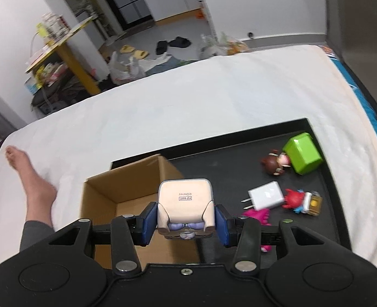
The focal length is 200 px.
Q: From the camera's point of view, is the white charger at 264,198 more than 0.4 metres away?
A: No
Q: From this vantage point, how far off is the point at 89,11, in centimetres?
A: ~222.6 centimetres
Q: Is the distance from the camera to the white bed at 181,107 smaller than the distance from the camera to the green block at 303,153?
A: No
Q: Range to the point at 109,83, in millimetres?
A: ~1658 millimetres
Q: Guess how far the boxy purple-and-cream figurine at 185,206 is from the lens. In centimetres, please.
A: ~13.1 centimetres
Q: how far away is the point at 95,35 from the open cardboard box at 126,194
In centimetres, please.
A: ~309.2 centimetres
